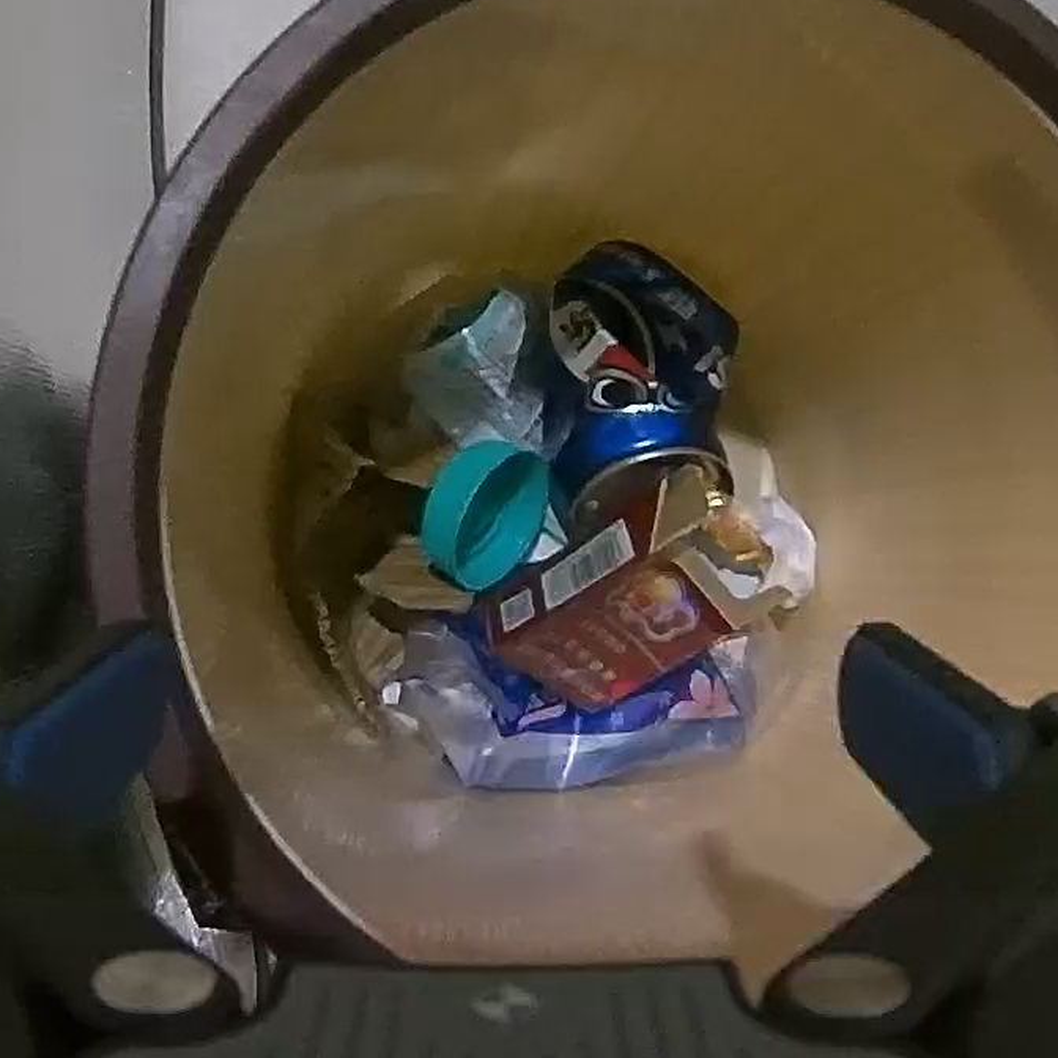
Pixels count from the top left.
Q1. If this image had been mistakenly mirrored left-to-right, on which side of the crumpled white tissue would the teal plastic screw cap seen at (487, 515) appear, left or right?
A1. Right

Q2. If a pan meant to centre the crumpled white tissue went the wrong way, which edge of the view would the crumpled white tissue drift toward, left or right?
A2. Right

